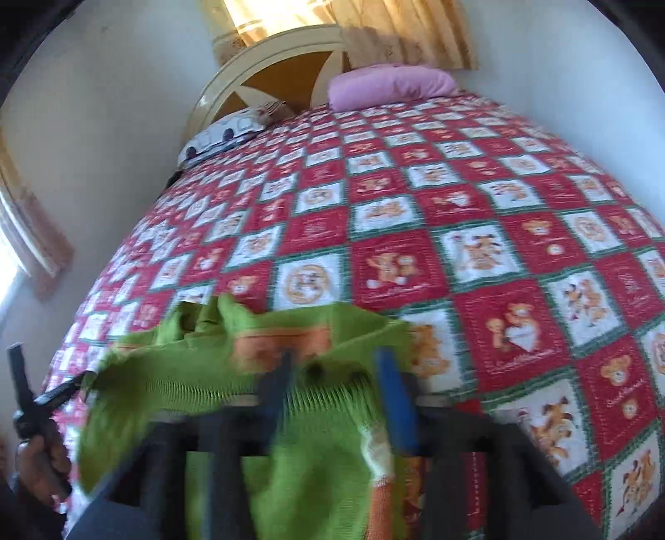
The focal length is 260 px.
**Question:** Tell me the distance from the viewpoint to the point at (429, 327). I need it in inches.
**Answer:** 8.1 inches

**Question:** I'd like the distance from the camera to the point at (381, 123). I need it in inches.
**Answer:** 25.4 inches

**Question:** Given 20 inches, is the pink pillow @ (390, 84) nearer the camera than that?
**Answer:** Nope

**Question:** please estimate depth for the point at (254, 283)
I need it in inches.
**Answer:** 12.0 inches

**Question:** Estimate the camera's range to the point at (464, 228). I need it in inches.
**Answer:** 10.6 inches

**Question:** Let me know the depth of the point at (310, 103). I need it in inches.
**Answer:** 47.9 inches

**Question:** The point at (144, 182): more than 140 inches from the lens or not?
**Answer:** Nope

